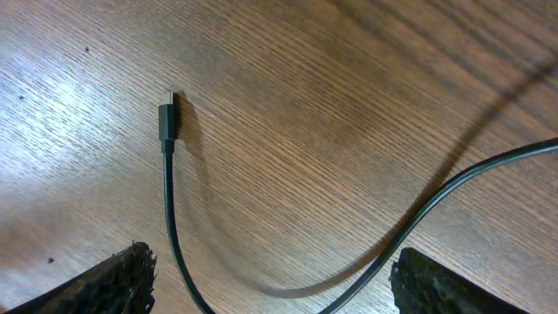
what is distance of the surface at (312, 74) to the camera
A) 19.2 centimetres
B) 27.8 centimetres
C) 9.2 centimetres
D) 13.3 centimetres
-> D) 13.3 centimetres
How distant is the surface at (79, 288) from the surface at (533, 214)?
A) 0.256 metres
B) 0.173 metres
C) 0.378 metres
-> B) 0.173 metres
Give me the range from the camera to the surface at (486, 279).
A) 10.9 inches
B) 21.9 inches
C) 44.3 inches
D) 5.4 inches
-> D) 5.4 inches
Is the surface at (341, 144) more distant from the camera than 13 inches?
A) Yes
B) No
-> B) No
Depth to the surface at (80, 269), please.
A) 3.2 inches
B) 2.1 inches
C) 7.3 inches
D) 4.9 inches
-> C) 7.3 inches
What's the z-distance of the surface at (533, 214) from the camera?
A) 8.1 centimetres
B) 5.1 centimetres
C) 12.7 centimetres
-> C) 12.7 centimetres
